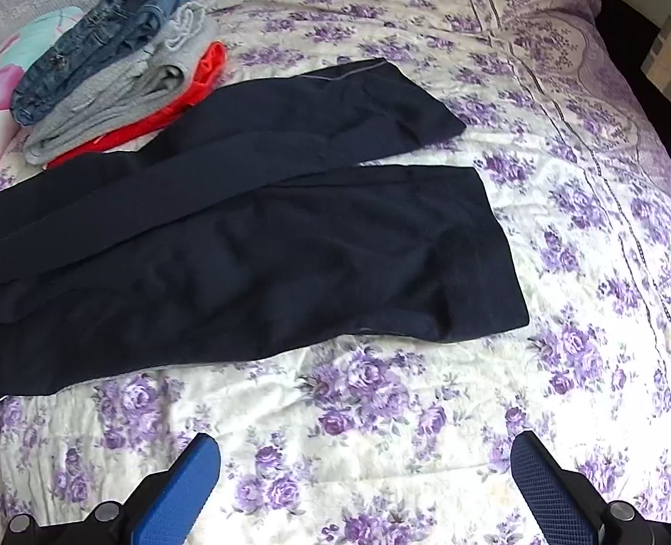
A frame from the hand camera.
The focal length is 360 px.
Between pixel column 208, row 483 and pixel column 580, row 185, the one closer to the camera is pixel column 208, row 483.
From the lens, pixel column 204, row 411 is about 207 millimetres away.
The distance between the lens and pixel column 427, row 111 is 337 millimetres.
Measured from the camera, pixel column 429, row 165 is 300 millimetres away.
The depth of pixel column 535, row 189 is 302 millimetres.
